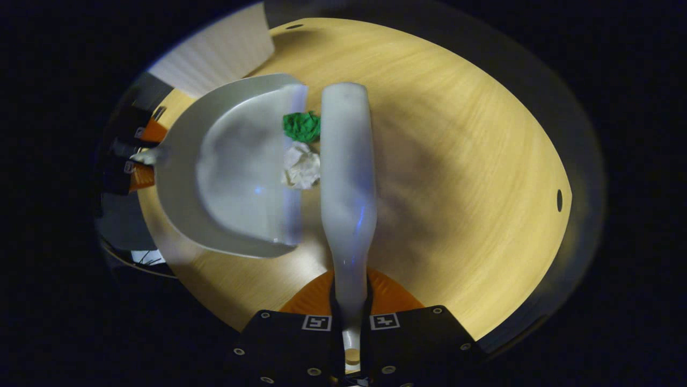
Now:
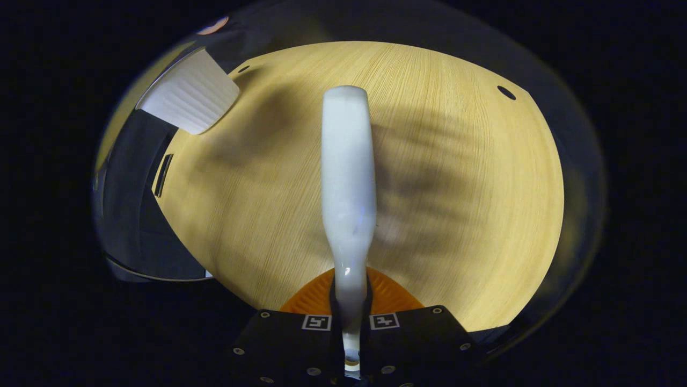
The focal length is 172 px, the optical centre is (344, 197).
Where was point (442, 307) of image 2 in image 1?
on the gripper
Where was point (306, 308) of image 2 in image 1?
on the gripper
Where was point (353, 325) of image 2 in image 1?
on the gripper
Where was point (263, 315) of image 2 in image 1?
on the gripper
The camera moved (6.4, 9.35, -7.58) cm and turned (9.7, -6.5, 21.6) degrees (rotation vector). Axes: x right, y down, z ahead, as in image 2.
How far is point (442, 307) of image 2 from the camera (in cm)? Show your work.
Same point in image 1: it moves with the camera, so can't triangulate
Depth by eye ≈ 6.3 cm
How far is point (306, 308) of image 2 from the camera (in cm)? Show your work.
Same point in image 1: it moves with the camera, so can't triangulate
Depth by eye ≈ 8.0 cm
